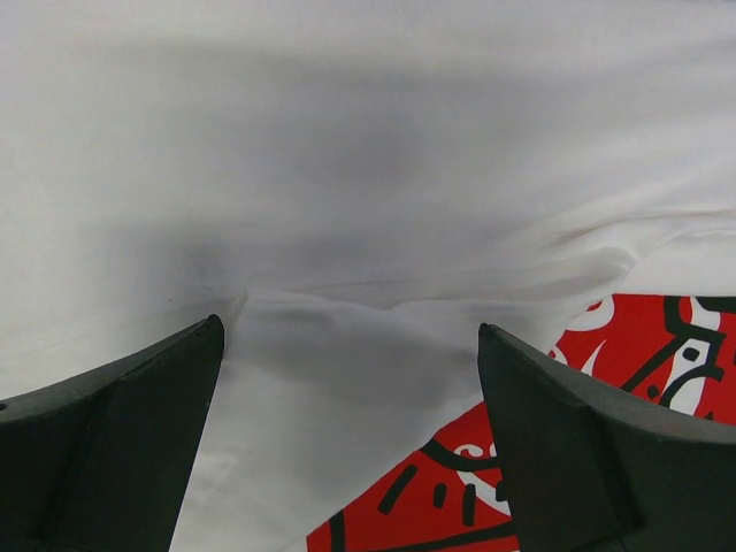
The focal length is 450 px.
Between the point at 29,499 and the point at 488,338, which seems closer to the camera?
the point at 29,499

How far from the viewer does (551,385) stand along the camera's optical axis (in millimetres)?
92

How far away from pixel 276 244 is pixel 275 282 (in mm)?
14

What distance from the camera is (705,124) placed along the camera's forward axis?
0.180 meters

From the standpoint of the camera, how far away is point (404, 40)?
147 millimetres

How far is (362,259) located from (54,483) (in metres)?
0.113

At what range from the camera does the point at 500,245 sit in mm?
173

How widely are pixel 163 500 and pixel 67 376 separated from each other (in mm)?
78

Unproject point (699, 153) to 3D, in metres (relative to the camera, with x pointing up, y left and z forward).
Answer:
(0.051, -0.137, 0.183)

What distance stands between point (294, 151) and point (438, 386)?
4.11 inches

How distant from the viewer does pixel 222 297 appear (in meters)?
0.160

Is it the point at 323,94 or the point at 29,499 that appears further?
the point at 323,94

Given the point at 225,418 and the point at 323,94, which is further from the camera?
the point at 225,418

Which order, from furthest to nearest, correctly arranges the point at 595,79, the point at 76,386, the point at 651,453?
the point at 595,79 > the point at 76,386 > the point at 651,453

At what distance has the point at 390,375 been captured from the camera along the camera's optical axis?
17.7cm

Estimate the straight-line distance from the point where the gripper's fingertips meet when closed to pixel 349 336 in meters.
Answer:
0.020

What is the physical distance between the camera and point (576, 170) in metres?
0.172

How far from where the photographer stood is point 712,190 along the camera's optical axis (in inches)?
7.45

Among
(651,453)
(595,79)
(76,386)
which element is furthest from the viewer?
(595,79)

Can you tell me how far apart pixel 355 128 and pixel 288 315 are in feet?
0.232

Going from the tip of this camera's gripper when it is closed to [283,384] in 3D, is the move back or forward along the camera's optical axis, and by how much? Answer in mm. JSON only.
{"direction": "forward", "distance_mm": 24}

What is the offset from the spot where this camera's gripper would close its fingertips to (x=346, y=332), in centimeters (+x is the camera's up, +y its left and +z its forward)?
(-0.3, 0.1, 2.0)

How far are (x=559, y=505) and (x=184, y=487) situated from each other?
94 millimetres

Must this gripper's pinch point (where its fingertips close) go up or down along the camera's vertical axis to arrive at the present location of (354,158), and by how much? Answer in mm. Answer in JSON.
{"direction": "up", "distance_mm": 59}

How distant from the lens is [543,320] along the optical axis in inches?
7.17

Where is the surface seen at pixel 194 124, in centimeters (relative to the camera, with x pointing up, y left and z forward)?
(4.9, 5.4, 14.2)

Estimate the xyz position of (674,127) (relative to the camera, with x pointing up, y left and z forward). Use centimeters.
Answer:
(6.0, -12.2, 17.7)
